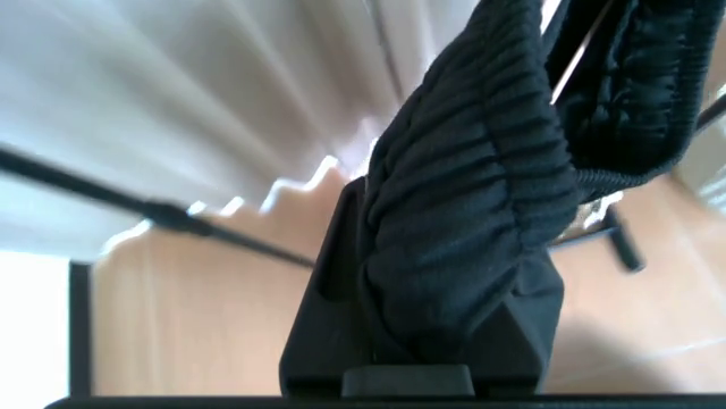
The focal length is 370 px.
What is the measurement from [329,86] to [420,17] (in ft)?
0.894

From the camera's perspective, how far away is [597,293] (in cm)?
102.0

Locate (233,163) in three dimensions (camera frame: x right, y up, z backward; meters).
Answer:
(-0.397, 0.141, -1.186)

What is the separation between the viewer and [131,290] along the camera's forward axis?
147.0 centimetres

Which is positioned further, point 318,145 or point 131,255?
point 131,255

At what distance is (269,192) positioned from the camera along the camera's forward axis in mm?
1417

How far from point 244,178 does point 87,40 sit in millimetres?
654

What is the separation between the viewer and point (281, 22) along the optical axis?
2.436 feet

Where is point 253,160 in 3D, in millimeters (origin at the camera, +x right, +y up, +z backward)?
(-336, 150, -1202)

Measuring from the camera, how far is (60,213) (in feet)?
4.001

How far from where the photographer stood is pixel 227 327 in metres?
1.311

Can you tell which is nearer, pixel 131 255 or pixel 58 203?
pixel 58 203

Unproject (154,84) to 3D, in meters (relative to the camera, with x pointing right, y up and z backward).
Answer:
(-0.449, 0.272, -0.820)

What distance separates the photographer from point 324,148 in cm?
121.7

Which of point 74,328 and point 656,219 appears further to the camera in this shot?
point 74,328

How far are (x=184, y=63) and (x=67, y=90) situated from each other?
255 millimetres

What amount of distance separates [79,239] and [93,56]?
0.979m

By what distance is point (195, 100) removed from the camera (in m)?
0.894

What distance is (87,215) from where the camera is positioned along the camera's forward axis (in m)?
1.297

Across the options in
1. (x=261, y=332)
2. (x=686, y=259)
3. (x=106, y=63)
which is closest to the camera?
(x=106, y=63)

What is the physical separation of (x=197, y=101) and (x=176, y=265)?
80.0cm

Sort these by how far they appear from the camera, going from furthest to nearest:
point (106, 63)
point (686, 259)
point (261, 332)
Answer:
1. point (261, 332)
2. point (686, 259)
3. point (106, 63)

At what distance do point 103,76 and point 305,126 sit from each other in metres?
0.497
